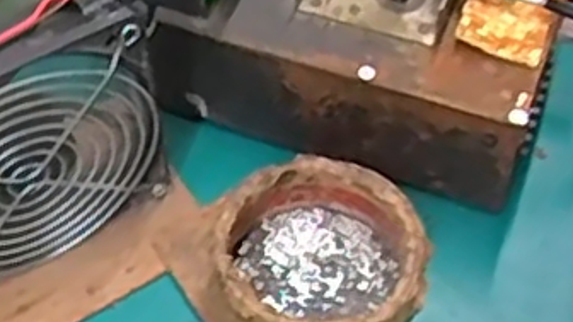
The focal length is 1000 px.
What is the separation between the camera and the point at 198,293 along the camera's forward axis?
0.43 meters

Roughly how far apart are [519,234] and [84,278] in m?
0.20

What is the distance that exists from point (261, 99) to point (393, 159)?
0.213ft

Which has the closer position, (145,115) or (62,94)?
(62,94)

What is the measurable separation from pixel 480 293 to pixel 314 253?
0.243 ft

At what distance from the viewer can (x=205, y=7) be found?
0.43 metres

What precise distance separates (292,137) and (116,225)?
0.09 m

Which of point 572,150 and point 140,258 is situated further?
point 572,150

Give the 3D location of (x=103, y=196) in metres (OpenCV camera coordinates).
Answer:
(-0.078, 0.015, 0.427)

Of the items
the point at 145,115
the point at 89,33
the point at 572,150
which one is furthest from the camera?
the point at 572,150

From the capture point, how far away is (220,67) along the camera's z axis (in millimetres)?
442

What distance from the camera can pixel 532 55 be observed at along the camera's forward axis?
41.4cm

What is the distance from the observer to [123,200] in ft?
1.44

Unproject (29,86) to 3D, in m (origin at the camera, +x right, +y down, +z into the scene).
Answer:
(-0.092, -0.027, 0.355)

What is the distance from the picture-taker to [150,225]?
44.7 cm

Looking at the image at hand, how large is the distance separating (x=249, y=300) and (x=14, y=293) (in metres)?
0.11

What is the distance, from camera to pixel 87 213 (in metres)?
0.43

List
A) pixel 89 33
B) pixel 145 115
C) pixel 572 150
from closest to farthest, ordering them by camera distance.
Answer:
pixel 89 33 < pixel 145 115 < pixel 572 150

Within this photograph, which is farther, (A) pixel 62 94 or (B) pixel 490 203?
(B) pixel 490 203

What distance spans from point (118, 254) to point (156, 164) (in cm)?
4.3

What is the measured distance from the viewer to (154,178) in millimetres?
448

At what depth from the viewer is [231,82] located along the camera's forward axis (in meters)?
0.45

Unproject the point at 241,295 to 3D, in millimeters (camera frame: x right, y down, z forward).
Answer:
(-17, 52, 385)
